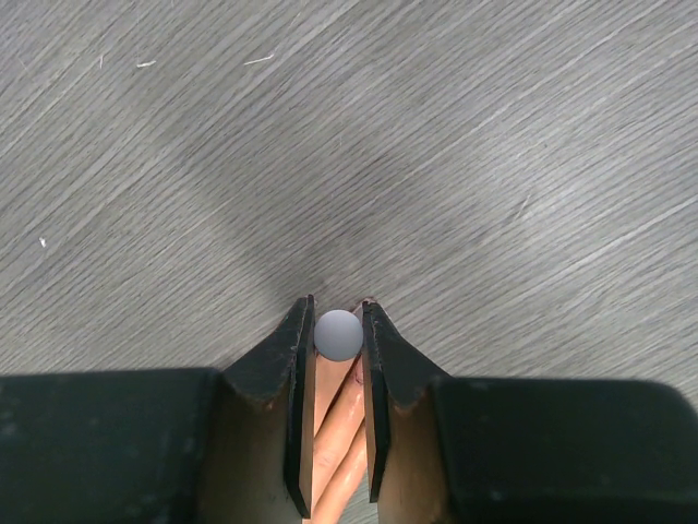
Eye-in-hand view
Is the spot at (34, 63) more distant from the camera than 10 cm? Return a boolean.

True

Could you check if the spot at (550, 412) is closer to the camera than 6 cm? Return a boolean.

True

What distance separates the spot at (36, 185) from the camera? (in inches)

7.4 in.

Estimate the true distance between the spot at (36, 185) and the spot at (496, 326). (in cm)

21.1 cm.

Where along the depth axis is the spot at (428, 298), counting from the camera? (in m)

0.180 m.

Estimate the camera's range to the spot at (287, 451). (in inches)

2.6 in.

